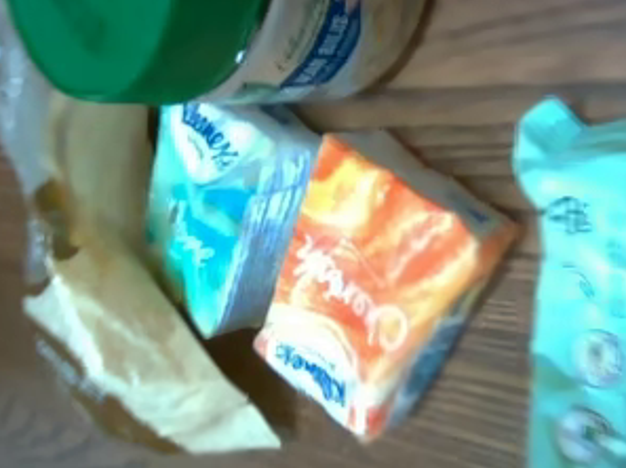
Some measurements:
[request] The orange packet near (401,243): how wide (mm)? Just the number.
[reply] 52
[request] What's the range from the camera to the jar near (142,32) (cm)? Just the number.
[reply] 12.9
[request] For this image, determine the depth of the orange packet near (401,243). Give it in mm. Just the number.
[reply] 170
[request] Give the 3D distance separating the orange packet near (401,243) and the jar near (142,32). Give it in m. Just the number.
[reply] 0.076
